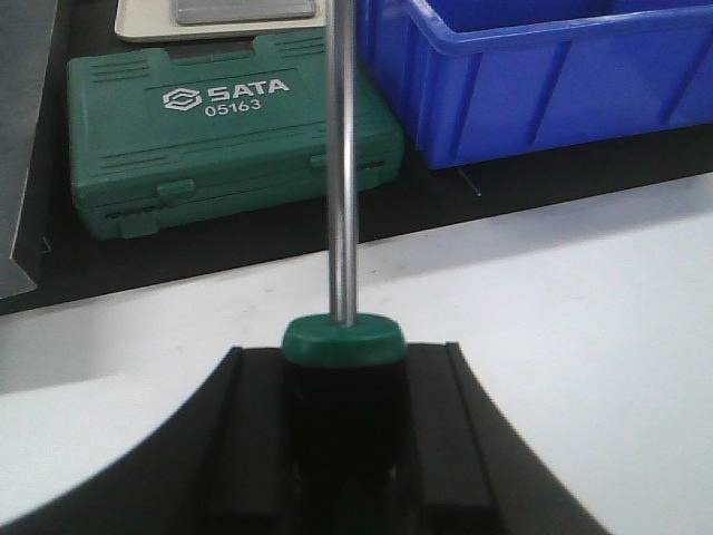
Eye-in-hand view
Estimate how far the spot at (100, 187) lies from the spot at (129, 262) in the physical scene. Tell me briefly.
Answer: Looks like 0.086 m.
Estimate how far the spot at (17, 201) lies from the spot at (636, 391) in the physical scene. Tell me briefly.
Answer: Looks like 0.573 m.
Estimate how far the spot at (127, 158) lies from the spot at (660, 99) in the physical scene. Tell me briefly.
Answer: Looks like 0.611 m.
Please report the distance between the lens and the spot at (129, 262). Answer in a sentence.
Answer: The spot at (129, 262) sits about 0.565 m away.
